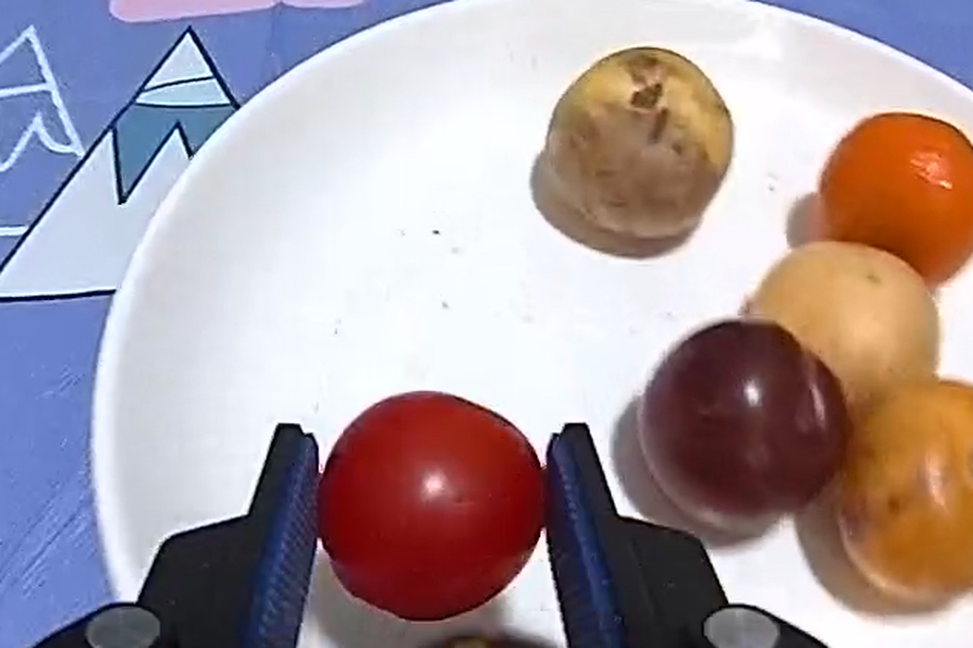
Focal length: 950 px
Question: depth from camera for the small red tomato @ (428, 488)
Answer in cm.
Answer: 11.1 cm

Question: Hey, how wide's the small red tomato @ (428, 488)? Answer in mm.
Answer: 28 mm

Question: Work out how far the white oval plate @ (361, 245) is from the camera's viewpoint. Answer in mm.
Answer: 221 mm

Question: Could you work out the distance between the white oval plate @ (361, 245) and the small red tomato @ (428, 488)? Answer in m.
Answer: 0.114 m

